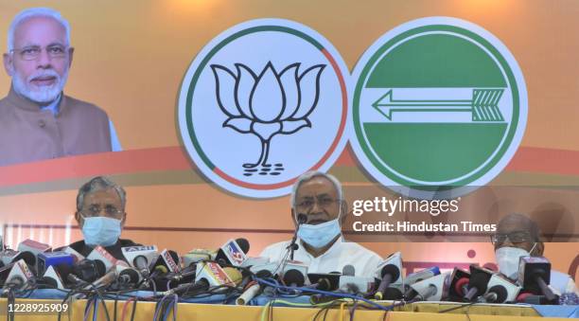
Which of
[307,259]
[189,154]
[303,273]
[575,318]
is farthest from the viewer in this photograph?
[189,154]

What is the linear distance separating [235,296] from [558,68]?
15.4 feet

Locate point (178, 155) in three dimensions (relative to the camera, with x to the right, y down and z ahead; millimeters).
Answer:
(-781, -33, 9227)

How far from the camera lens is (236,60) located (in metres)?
9.20

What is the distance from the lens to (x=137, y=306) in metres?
4.21

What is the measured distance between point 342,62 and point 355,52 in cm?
12

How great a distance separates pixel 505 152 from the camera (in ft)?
28.0

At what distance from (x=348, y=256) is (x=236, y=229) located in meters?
1.42

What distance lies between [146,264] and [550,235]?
364 cm

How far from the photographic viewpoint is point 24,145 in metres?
9.70

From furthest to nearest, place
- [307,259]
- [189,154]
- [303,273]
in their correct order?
[189,154] > [307,259] > [303,273]

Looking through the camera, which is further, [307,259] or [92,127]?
[92,127]

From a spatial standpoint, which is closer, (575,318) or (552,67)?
(575,318)

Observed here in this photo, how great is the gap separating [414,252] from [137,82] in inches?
93.9

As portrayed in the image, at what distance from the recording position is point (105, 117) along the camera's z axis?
31.3 feet

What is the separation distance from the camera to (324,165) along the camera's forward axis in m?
8.87

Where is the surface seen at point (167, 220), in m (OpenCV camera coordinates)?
(-0.85, 0.42, 9.18)

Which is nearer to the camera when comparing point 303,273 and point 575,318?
point 575,318

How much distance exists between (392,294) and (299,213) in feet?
12.0

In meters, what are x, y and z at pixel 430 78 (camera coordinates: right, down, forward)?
(0.94, -0.55, 8.77)

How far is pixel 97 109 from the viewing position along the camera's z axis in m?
9.59

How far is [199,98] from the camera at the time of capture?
30.3 ft

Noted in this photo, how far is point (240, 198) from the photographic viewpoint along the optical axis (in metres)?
9.05
